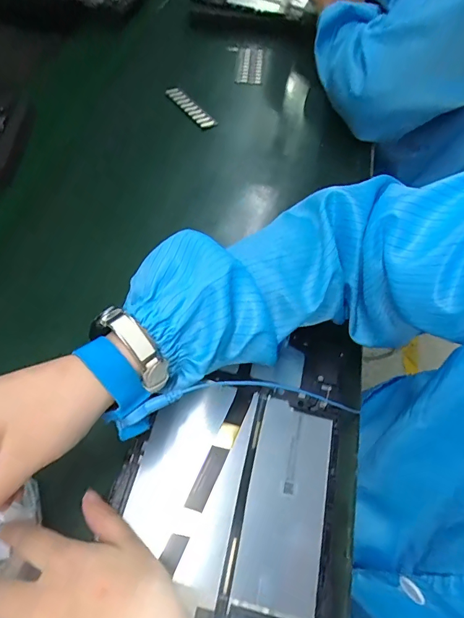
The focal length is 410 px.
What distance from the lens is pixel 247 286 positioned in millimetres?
269

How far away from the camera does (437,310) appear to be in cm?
25.3

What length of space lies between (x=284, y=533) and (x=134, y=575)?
0.346ft

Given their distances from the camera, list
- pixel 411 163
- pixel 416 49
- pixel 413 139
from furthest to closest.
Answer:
pixel 411 163 > pixel 413 139 > pixel 416 49

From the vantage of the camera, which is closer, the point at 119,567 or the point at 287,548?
the point at 119,567

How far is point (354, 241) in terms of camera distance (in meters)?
0.28

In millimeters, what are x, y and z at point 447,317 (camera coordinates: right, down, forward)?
(131, 5, 252)

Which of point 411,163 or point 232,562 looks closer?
point 232,562

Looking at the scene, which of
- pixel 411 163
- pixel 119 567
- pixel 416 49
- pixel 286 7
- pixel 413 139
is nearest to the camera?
pixel 119 567

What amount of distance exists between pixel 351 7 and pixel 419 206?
1.504 ft

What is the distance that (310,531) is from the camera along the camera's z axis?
0.910 feet

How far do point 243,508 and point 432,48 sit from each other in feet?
1.68

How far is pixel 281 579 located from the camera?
26.3cm

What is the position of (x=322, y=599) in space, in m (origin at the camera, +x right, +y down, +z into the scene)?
(0.057, 0.182, 0.259)

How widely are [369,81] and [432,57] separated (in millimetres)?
70

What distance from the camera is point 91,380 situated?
228 mm

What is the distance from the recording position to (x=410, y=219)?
0.837ft

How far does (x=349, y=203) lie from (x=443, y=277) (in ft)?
0.26

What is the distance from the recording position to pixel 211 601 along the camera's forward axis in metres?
0.25

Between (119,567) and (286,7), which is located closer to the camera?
(119,567)

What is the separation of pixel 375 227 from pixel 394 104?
1.073 feet

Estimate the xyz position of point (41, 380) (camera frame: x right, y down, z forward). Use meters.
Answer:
(-0.102, 0.039, 0.222)

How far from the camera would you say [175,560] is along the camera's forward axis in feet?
0.86
